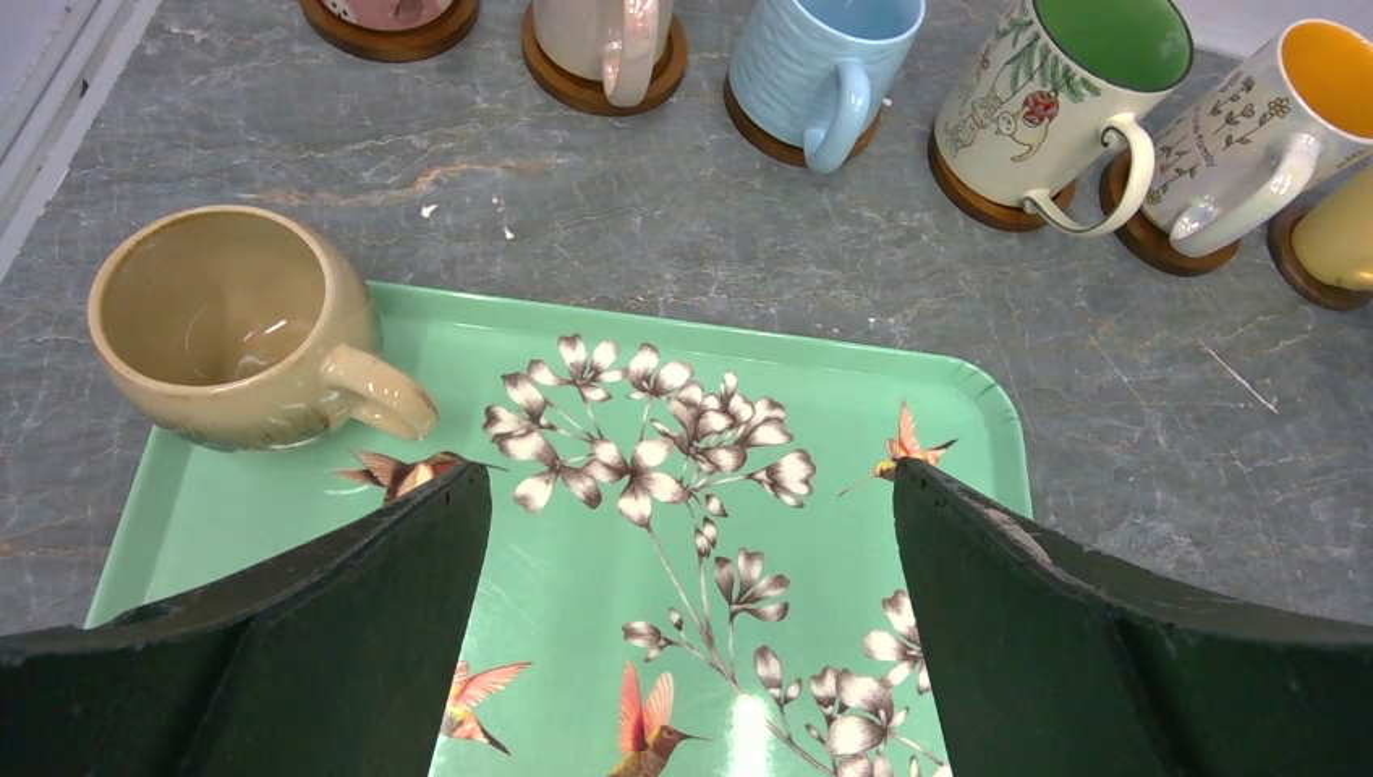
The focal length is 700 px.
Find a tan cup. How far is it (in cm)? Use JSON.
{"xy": [230, 316], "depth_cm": 33.2}
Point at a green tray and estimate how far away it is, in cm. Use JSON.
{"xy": [578, 591], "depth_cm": 34.2}
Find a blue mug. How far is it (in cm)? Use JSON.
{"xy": [821, 49], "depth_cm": 38.4}
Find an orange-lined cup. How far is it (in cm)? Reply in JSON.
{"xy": [1275, 130], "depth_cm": 40.1}
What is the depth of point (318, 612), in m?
0.08
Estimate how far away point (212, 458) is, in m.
0.33
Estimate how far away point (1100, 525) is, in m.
0.42
